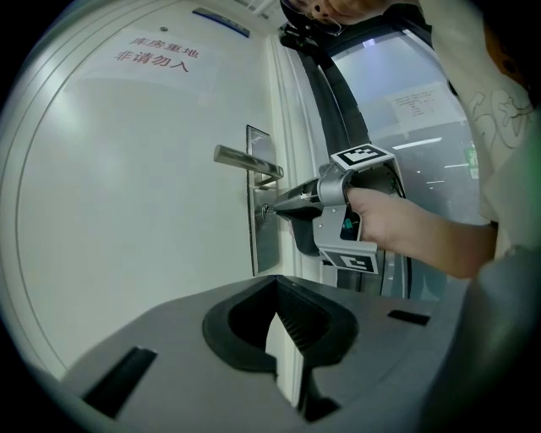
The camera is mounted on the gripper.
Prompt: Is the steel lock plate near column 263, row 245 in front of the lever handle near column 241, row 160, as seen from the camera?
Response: No.

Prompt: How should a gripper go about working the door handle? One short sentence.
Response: Grip the lever near its free end and turn it gently about its pivot, without forcing it if it's locked.

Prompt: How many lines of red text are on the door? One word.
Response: Two

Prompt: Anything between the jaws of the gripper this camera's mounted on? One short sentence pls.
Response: No, its jaws at the bottom of the view are empty.

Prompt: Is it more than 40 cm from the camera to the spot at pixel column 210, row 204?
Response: No.

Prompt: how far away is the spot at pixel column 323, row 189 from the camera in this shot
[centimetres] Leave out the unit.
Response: 14.1

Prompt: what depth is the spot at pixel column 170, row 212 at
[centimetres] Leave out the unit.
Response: 15.5

